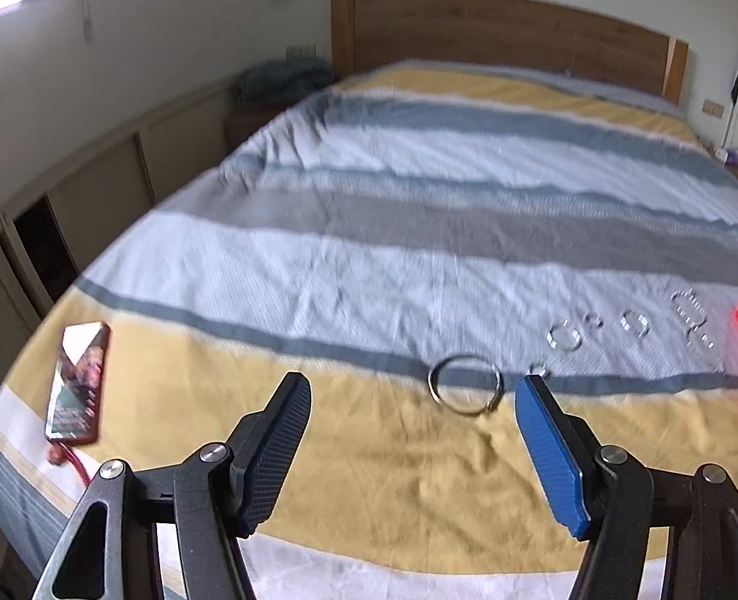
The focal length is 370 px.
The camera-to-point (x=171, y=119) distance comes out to 121.6 centimeters.
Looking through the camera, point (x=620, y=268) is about 43.8 centimeters away.
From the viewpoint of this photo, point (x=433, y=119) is 100.3 centimeters away.
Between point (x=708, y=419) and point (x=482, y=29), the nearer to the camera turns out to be point (x=708, y=419).
